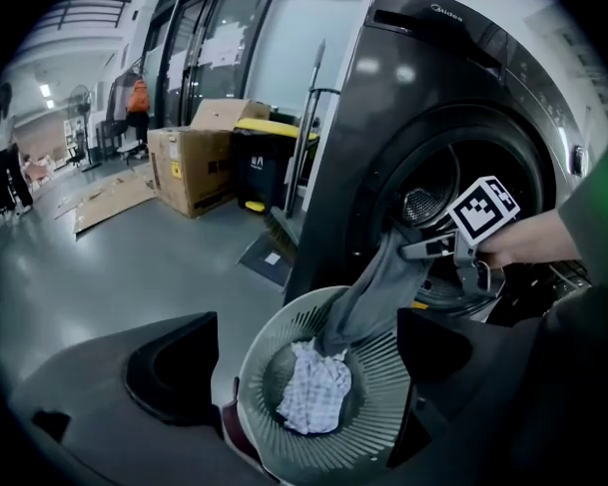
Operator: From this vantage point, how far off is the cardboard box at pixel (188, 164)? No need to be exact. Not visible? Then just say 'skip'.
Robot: 587 millimeters
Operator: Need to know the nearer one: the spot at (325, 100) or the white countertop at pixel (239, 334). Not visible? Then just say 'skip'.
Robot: skip
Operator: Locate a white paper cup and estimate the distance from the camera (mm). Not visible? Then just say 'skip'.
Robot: skip
